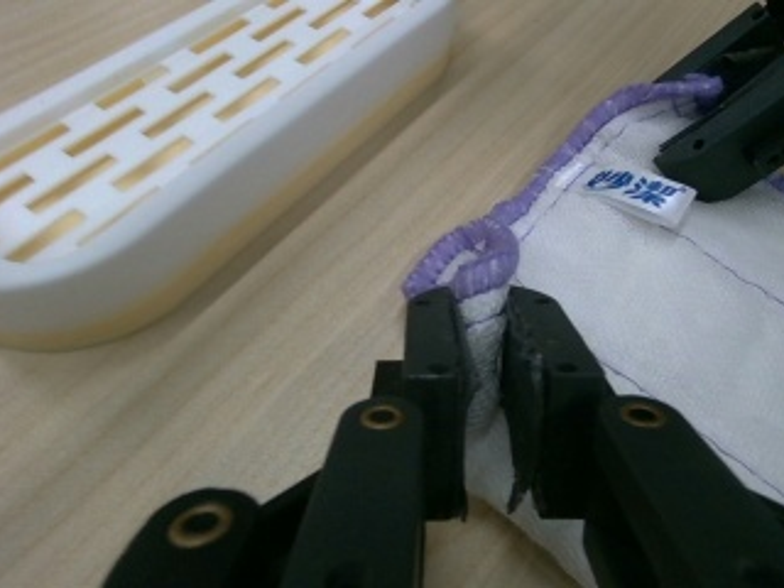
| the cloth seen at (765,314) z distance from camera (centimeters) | 11.4 |
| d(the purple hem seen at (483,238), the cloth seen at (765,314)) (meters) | 0.063 |
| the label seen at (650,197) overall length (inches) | 1.1 |
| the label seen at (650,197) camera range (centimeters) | 12.3 |
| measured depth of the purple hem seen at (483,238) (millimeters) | 124 |
